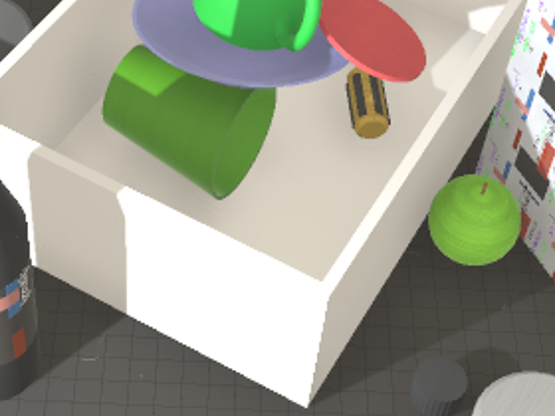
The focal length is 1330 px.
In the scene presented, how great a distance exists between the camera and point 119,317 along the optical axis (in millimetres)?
868

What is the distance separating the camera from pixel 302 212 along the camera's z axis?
931 mm

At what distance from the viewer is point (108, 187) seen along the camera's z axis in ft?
2.56

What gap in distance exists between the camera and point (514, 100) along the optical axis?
0.89 meters

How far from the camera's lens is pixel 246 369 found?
0.84m

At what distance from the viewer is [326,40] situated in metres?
0.92

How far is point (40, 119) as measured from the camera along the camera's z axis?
0.91 meters

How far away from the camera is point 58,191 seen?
2.652 feet
